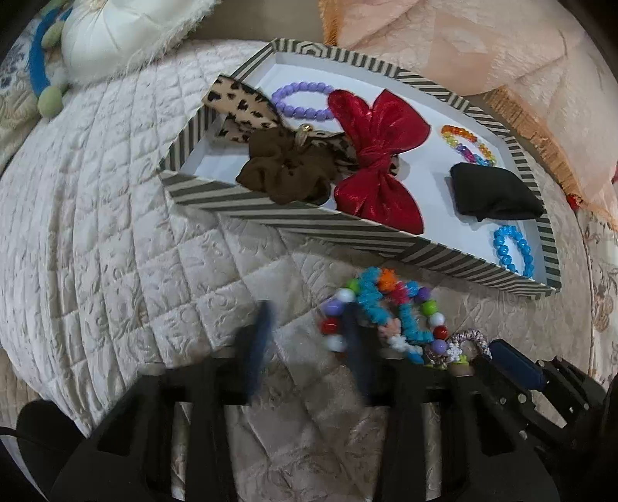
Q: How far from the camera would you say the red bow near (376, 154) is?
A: Looks like 13.1 centimetres.
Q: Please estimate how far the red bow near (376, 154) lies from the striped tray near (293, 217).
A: Roughly 6.5 centimetres.
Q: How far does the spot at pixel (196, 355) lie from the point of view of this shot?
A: I'd say 10.7 centimetres.
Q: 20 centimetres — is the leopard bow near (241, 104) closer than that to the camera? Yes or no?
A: yes
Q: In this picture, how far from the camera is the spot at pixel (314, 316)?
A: 12.5 centimetres from the camera.
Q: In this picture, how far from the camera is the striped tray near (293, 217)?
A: It's 12.2 centimetres away.
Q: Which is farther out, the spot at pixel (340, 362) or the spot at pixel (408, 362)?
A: I'd go with the spot at pixel (340, 362).
